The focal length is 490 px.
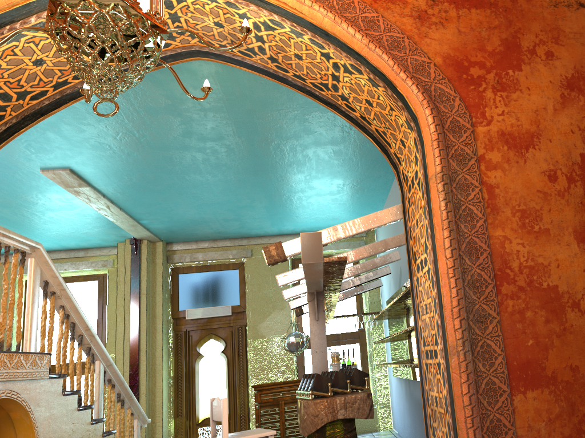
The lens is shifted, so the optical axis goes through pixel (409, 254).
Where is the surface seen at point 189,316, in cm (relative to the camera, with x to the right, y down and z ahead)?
(-462, 133, 1025)

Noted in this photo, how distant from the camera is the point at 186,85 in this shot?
492 centimetres

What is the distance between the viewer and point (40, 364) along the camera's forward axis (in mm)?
4875

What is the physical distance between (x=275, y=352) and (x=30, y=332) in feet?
18.6

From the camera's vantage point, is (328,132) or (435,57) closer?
(435,57)

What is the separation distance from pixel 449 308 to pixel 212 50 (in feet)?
10.5

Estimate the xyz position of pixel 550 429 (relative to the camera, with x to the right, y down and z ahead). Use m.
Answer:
(0.92, 1.12, 3.11)

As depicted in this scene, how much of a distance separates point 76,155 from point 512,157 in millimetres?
5603

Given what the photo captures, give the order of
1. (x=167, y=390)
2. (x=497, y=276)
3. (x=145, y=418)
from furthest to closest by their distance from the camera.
(x=167, y=390), (x=145, y=418), (x=497, y=276)

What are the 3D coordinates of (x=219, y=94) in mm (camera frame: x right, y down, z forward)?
(-2050, -1685, 5154)

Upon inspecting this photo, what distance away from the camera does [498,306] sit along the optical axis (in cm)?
323

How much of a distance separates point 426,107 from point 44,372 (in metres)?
4.65

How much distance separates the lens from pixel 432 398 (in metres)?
3.71

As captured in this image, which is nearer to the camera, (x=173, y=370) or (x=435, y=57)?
(x=435, y=57)

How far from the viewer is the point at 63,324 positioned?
18.3ft

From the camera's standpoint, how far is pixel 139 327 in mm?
9443

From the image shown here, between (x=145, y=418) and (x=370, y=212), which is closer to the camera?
(x=145, y=418)

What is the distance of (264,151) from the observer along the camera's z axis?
6.62 meters

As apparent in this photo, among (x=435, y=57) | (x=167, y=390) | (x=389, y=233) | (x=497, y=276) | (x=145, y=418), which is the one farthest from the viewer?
(x=167, y=390)

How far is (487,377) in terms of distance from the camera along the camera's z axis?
3.09m

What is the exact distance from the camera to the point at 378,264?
22.6 feet

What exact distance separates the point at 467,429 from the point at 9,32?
404 centimetres

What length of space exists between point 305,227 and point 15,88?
6.89 metres
